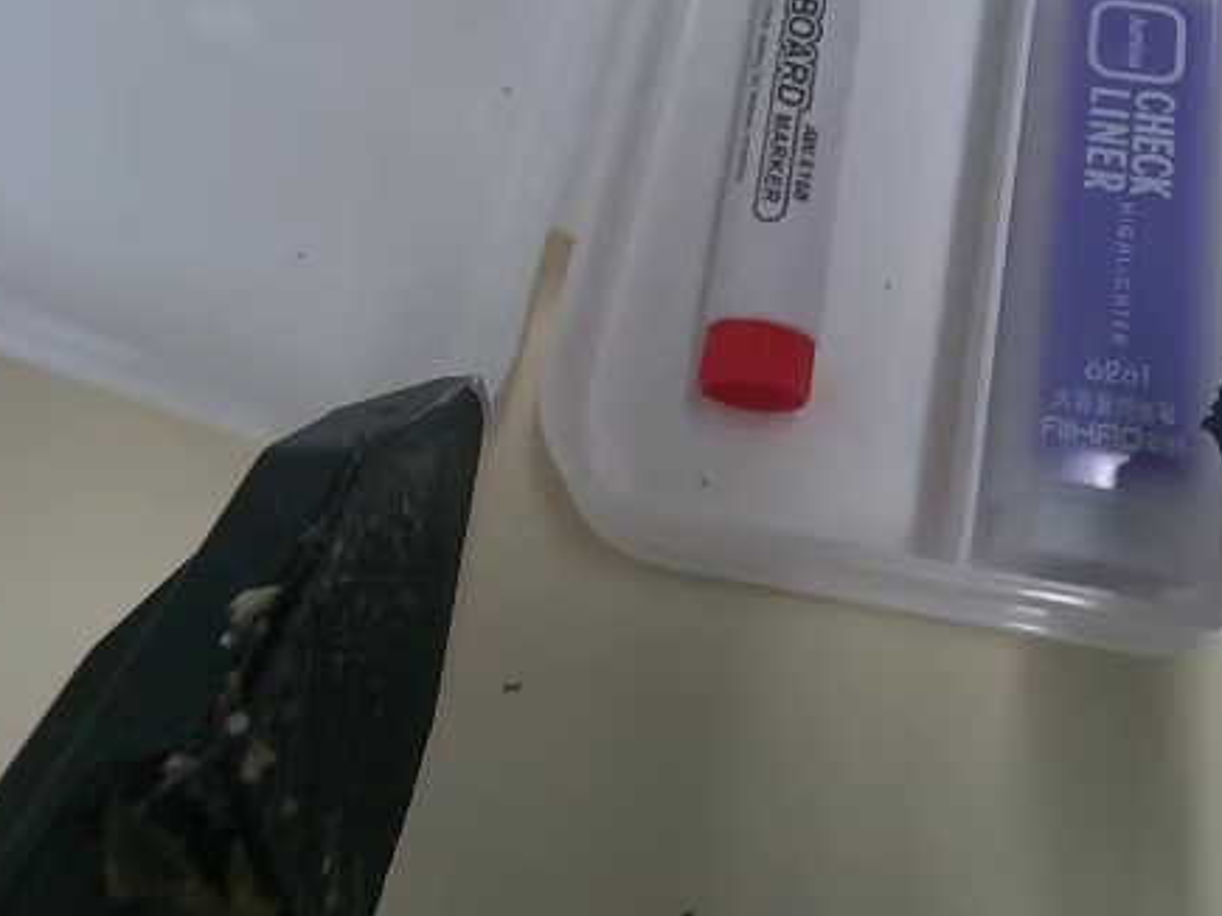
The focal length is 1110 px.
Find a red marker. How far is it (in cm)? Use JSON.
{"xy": [765, 285], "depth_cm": 13.3}
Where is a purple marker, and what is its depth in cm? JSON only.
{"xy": [1122, 243], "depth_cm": 12.9}
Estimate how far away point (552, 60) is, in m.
0.141
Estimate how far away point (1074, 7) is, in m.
0.142
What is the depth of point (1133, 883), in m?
0.120
